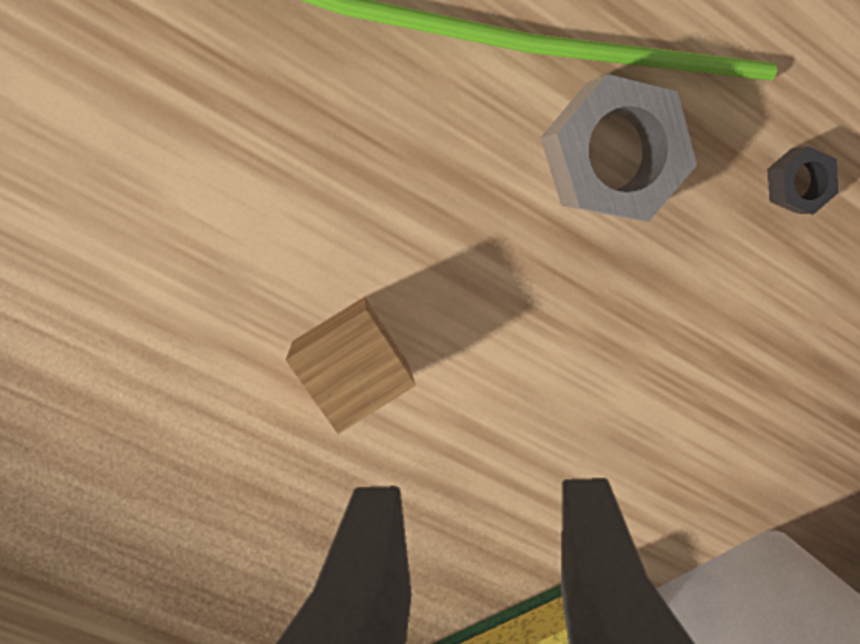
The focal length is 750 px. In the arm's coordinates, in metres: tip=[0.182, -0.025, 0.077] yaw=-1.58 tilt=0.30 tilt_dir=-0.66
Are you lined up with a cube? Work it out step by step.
Cube: at (350, 365)
Where the gripper would land: (417, 359)
Error right in the image ≈ -0.020 m
Error up in the image ≈ 0.007 m
Image right, in the arm's axes = (cos(yaw), sin(yaw)) = (cos(-1.58), sin(-1.58)) = (-0.009, -1.000)
Image up, in the arm's axes = (-sin(yaw), cos(yaw)) = (1.000, -0.009)
Move = error right × image right + error up × image up = -0.020 × (-0.009, -1.000) + 0.007 × (1.000, -0.009) = (0.007, 0.020) m
Target = tip + move = (0.182, -0.025) + (0.007, 0.020) = (0.189, -0.005) m
Distance to move = √(0.007² + 0.020²) = 0.021 m
Lined up (within 0.02 m)? 0.021 ≥ 0.02, so no
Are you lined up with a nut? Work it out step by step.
Nut: at (655, 137)
Where the gripper would land: (417, 359)
Error right in the image ≈ 0.076 m
Error up in the image ≈ 0.067 m
Image right, in the arm's axes = (cos(yaw), sin(yaw)) = (cos(-1.58), sin(-1.58)) = (-0.009, -1.000)
Image up, in the arm's axes = (-sin(yaw), cos(yaw)) = (1.000, -0.009)
Move = error right × image right + error up × image up = 0.076 × (-0.009, -1.000) + 0.067 × (1.000, -0.009) = (0.066, -0.077) m
Target = tip + move = (0.182, -0.025) + (0.066, -0.077) = (0.248, -0.102) m
Distance to move = √(0.066² + (-0.077)²) = 0.101 m
Lined up (within 0.02 m)? 0.101 ≥ 0.02, so no
